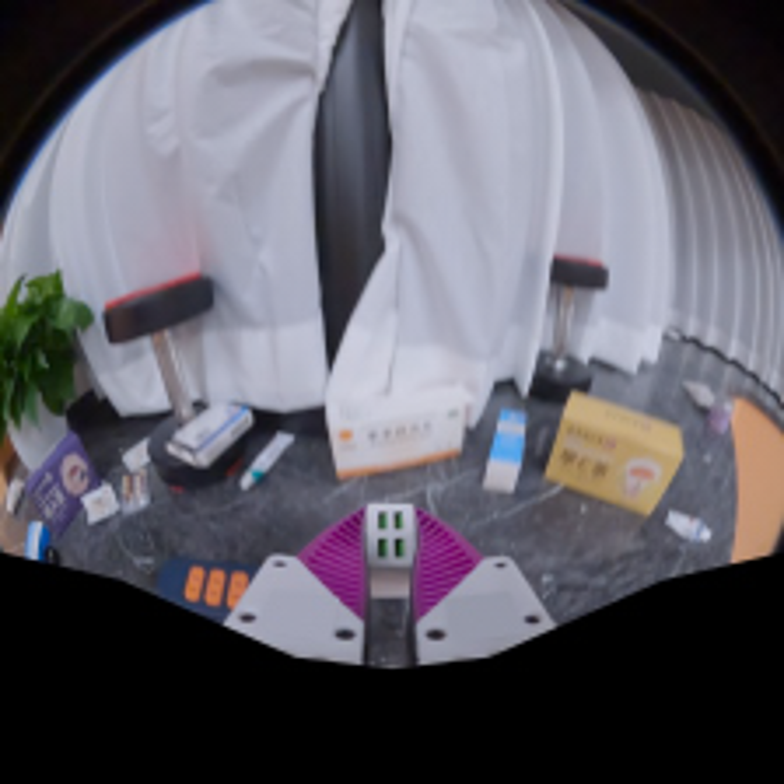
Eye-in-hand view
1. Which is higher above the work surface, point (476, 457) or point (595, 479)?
Point (595, 479).
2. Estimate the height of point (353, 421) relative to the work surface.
7.8 cm.
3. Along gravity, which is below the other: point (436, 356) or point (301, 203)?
Point (436, 356).
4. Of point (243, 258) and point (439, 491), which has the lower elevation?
Point (439, 491).
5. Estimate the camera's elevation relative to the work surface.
26.9 cm.
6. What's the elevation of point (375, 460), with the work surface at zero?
2.0 cm.
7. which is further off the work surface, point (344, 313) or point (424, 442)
Point (344, 313).
